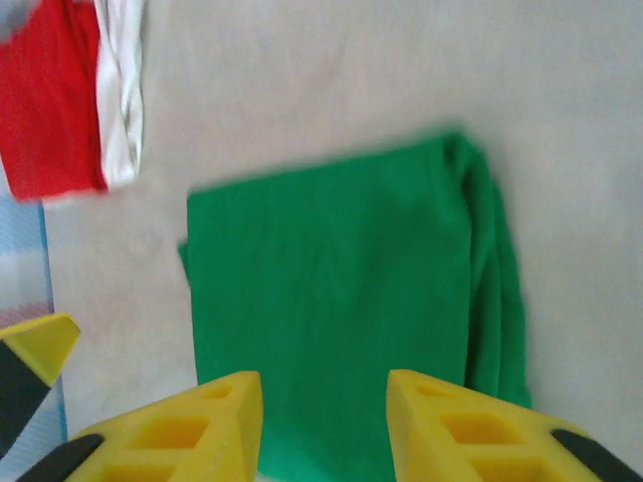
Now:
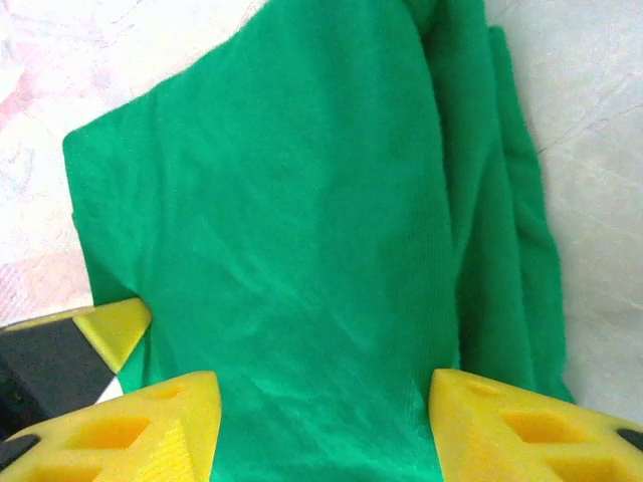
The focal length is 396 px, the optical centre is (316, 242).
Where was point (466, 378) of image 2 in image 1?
on the gripper
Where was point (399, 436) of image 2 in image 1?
out of view
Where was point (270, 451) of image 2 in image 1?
out of view
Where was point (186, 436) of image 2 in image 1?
on the gripper
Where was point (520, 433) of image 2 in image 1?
on the gripper
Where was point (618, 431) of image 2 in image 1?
on the gripper
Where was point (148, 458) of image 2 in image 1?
on the gripper
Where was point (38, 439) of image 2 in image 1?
on the gripper
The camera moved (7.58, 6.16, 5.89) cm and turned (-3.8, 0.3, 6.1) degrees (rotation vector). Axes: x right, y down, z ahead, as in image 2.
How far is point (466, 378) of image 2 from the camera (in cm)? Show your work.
In image 1: it moves with the camera, so can't triangulate
Estimated depth ≈ 8.2 cm
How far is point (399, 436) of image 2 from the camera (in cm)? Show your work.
In image 1: out of view, so can't triangulate
Estimated depth ≈ 11.5 cm
